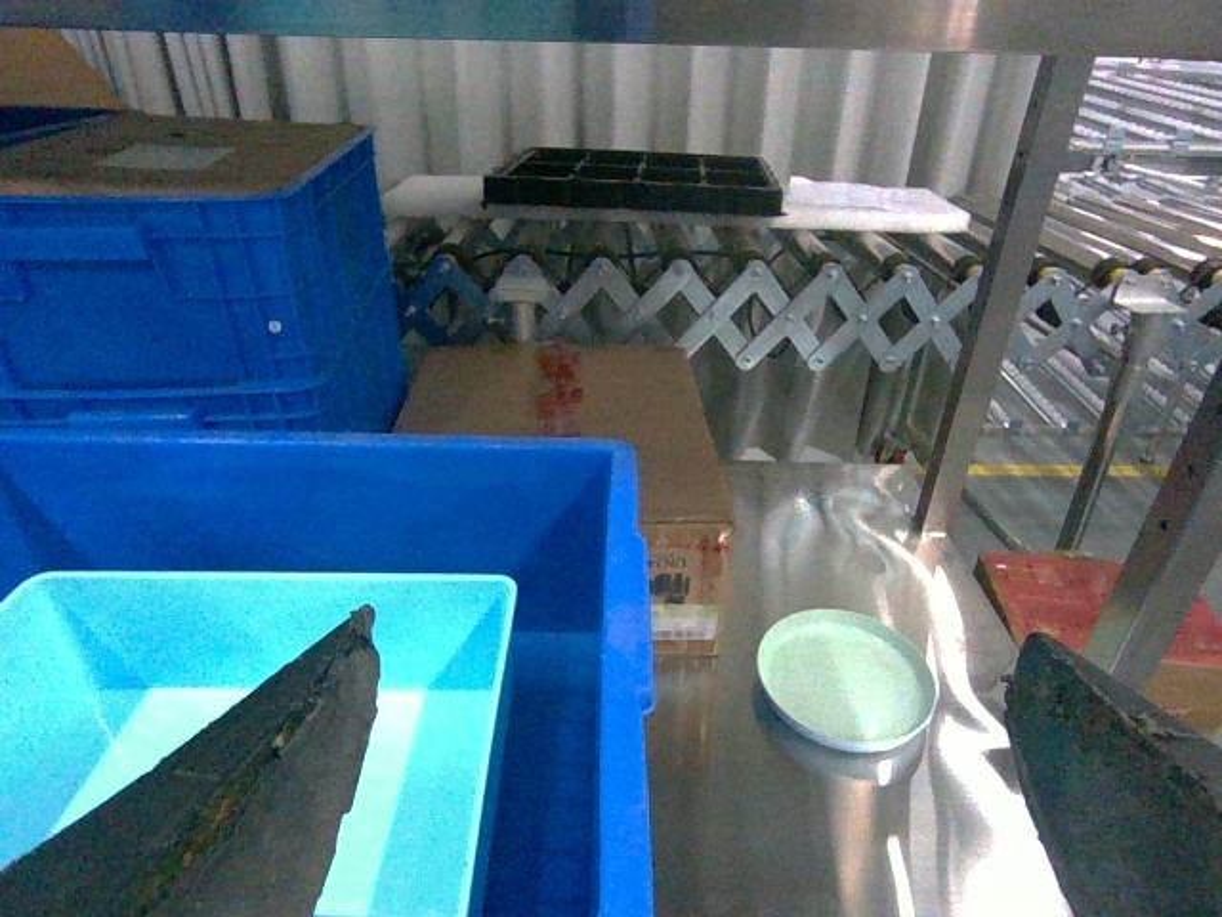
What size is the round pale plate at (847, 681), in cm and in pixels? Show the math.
True span ≈ 17.9 cm
Edge pixels: (767, 635), (924, 725)
Span in the image = √((924 − 767)² + (725 − 635)²) = 181 px
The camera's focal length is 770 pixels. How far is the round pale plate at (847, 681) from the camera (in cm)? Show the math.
Distance from the camera = focal length × true span ÷ span in the image = 770 × 17.9 ÷ 181 = 76.1 cm
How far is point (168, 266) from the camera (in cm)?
60.3
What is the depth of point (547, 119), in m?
1.526
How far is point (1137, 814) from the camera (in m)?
0.077
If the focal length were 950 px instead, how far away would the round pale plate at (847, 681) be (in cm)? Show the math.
Distance from the camera = focal length × true span ÷ span in the image = 950 × 17.9 ÷ 181 = 94.0 cm
